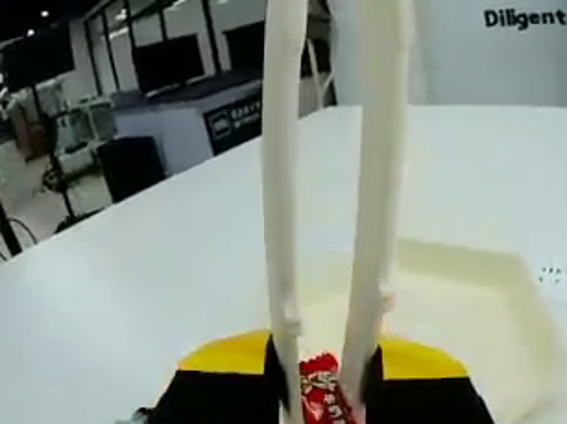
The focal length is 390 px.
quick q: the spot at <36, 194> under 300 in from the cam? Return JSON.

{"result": true}

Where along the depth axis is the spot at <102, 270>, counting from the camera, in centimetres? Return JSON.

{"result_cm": 46.0}

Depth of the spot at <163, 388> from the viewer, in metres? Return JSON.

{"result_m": 0.269}

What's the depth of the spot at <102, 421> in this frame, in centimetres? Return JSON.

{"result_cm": 23.9}

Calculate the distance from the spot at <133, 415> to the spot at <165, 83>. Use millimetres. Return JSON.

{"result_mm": 2929}

